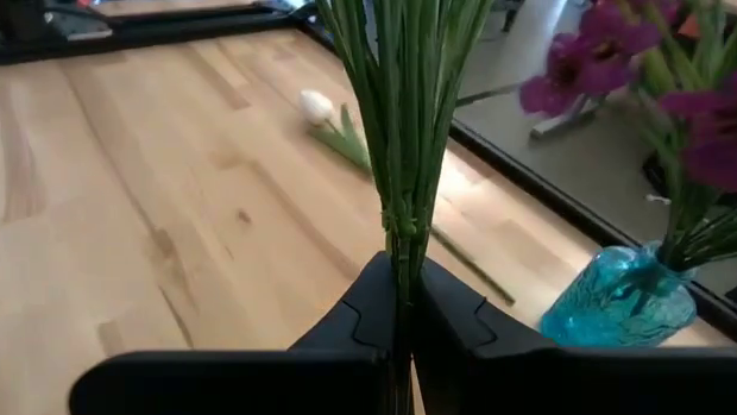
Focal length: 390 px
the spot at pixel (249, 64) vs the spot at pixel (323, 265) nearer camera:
spot at pixel (323, 265)
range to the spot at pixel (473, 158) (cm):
46
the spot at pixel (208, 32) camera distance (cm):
59
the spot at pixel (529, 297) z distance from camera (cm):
33
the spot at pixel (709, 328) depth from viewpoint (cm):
33
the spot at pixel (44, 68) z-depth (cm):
47
